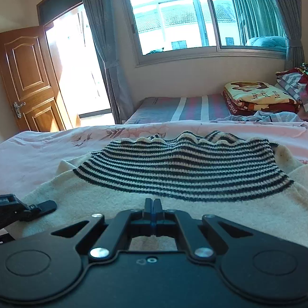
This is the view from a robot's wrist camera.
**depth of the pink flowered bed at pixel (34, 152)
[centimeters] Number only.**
44.6

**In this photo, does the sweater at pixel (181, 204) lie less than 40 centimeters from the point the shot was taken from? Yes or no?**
yes

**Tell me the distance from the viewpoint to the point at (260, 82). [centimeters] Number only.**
128.8

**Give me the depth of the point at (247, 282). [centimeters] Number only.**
3.7

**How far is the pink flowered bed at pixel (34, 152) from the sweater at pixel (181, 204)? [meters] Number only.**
0.474

